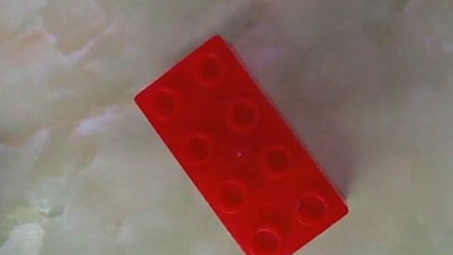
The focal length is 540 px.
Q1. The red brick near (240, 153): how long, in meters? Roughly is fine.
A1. 0.06 m

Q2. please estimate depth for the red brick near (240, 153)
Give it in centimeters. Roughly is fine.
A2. 15 cm

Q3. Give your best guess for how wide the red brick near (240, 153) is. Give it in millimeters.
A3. 32 mm

